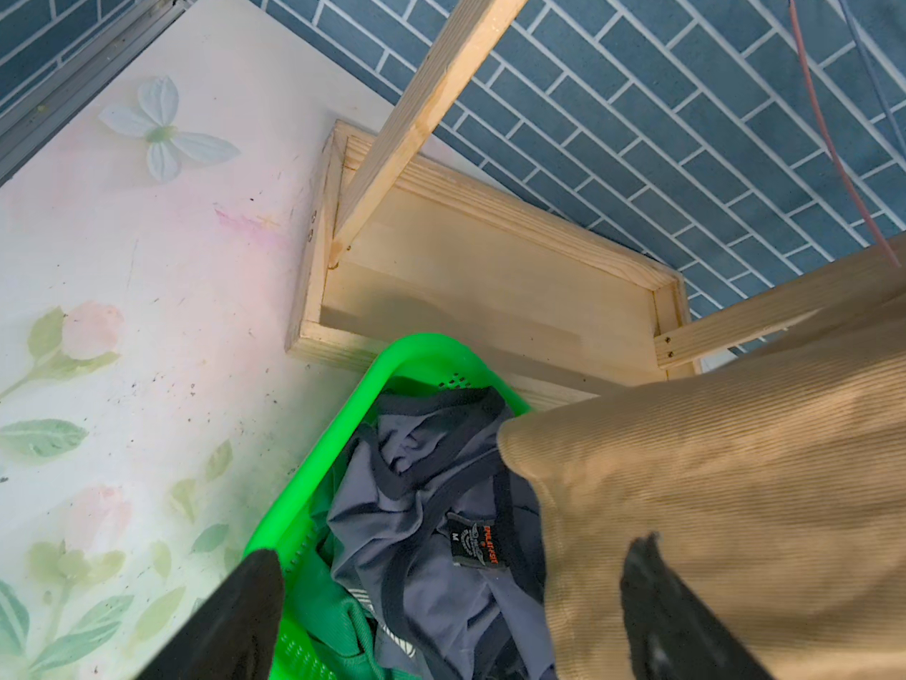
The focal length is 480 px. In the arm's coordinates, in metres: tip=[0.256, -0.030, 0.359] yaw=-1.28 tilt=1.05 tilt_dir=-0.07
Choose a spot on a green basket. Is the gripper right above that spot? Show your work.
Green basket: pixel (423, 365)
Going straight down, the gripper lands at: (201, 552)
Gap right in the image ≈ 0.139 m
Gap up in the image ≈ 0.135 m
Image right, in the arm's axes = (cos(yaw), sin(yaw)) = (cos(-1.28), sin(-1.28)) = (0.287, -0.958)
Image up, in the arm's axes = (-sin(yaw), cos(yaw)) = (0.958, 0.287)
Move = gap right × image right + gap up × image up = 0.139 × (0.287, -0.958) + 0.135 × (0.958, 0.287) = (0.169, -0.094) m
Goal = tip + move = (0.256, -0.030) + (0.169, -0.094) = (0.425, -0.124) m
Distance to move = √(0.169² + (-0.094)²) = 0.193 m
Lined up (within 0.02 m)? 0.193 ≥ 0.02, so no
